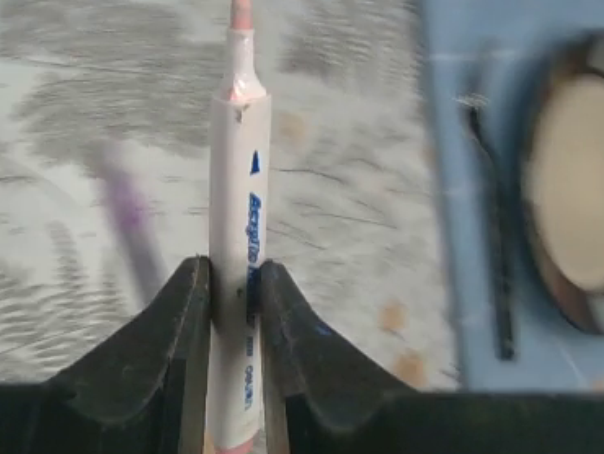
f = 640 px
Give me the range from the camera to the spot at pixel (x=402, y=289).
=> Depth: 15.5 in.
Give me the range from the camera to the spot at pixel (x=178, y=93).
=> Depth: 11.7 in.
Give me the range from the camera to the spot at pixel (x=593, y=175).
=> Depth: 19.6 in.
Give me the range from the camera to the spot at pixel (x=309, y=260).
=> Depth: 13.7 in.
Give me the range from the camera to the spot at pixel (x=575, y=201).
=> Depth: 19.1 in.
